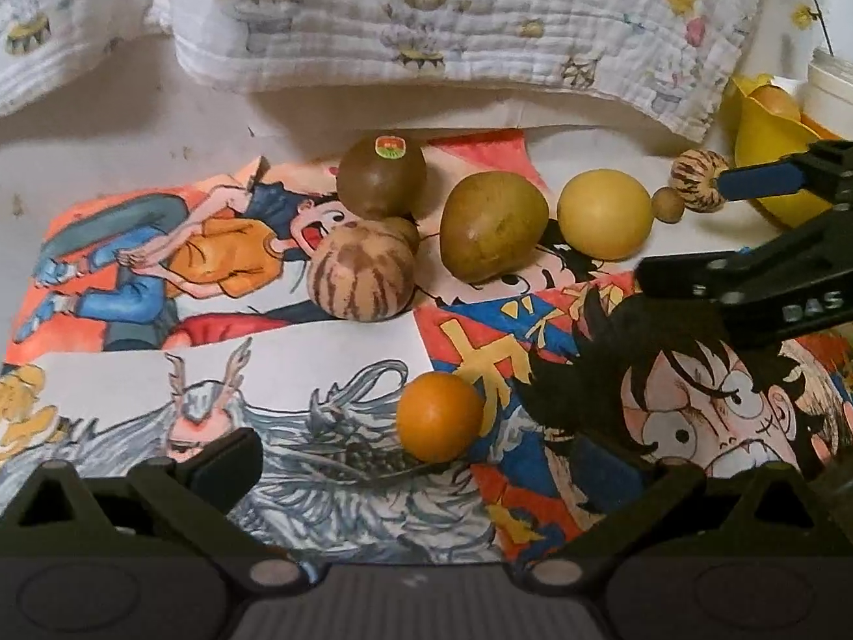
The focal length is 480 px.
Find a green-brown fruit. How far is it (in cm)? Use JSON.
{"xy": [493, 236], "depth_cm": 23.8}
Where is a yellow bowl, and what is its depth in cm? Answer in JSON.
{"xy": [766, 135], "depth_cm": 29.5}
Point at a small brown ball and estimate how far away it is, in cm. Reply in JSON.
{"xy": [667, 205], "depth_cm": 31.5}
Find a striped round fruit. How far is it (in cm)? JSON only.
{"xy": [361, 272], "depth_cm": 21.6}
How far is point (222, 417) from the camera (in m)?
0.195
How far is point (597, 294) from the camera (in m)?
0.260
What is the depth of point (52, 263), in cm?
25.1
